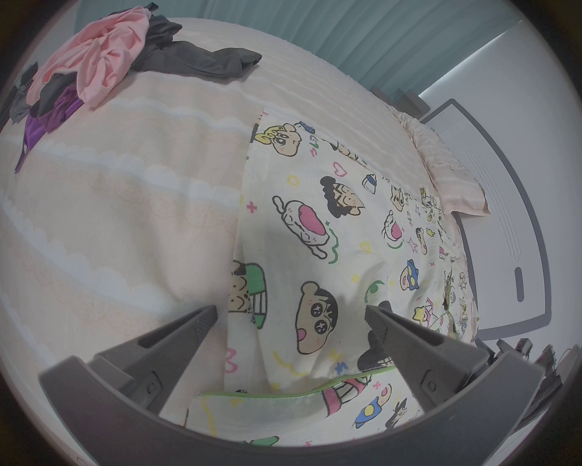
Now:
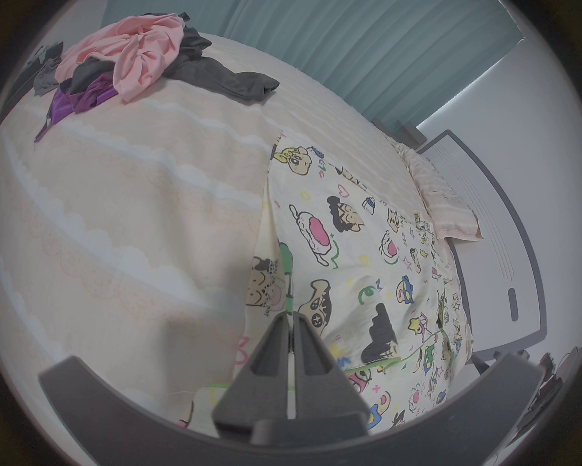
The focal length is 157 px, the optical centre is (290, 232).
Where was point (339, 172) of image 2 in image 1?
[335, 148]
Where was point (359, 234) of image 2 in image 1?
[359, 218]
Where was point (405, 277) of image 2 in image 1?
[410, 261]
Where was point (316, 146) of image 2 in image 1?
[306, 121]
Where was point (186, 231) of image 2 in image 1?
[159, 242]
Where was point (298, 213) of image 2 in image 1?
[285, 204]
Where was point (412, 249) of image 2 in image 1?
[418, 229]
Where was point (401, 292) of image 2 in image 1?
[406, 279]
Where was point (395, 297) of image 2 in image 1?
[399, 285]
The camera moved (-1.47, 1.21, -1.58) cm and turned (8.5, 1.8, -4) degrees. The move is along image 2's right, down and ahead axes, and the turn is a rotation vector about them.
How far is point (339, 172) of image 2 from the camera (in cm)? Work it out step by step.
Match in image 1: (335, 148)
Lens distortion: too large to triangulate
Depth ≈ 19.9 cm
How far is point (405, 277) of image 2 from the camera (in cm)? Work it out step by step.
Match in image 1: (410, 261)
Lens distortion: too large to triangulate
Depth ≈ 18.4 cm
